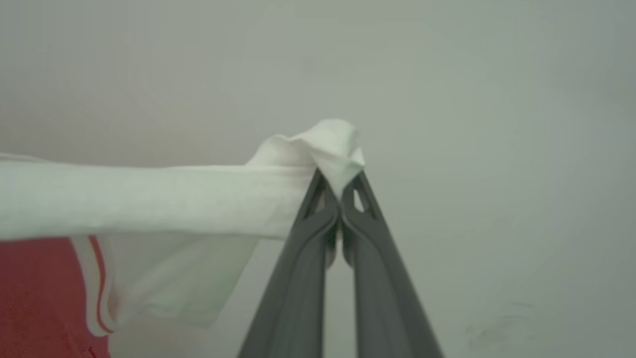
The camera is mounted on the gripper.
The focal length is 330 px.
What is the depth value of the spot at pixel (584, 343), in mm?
The spot at pixel (584, 343) sits about 485 mm away.
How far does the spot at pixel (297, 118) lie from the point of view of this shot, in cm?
That's 34.0 cm.
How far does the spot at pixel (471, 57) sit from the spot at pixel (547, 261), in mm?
Approximately 297 mm.
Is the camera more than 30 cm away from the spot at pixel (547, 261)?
yep
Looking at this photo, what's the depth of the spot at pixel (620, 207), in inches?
Roughly 15.5 in from the viewpoint.
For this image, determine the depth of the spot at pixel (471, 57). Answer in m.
Close to 0.318 m.
